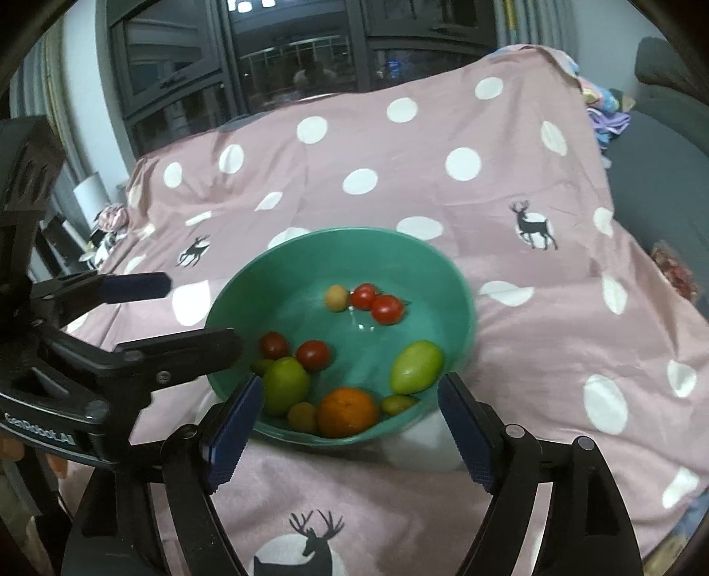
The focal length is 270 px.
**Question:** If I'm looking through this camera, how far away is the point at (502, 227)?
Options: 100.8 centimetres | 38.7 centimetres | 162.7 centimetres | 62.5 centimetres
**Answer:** 38.7 centimetres

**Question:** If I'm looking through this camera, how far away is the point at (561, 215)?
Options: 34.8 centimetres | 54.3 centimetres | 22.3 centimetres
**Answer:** 34.8 centimetres

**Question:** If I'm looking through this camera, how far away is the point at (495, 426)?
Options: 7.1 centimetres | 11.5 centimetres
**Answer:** 7.1 centimetres

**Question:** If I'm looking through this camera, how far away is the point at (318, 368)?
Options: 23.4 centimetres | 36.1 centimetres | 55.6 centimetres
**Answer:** 23.4 centimetres

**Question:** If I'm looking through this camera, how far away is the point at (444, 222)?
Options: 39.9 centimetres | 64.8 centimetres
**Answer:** 39.9 centimetres

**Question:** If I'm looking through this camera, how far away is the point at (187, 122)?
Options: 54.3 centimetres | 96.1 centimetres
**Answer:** 96.1 centimetres

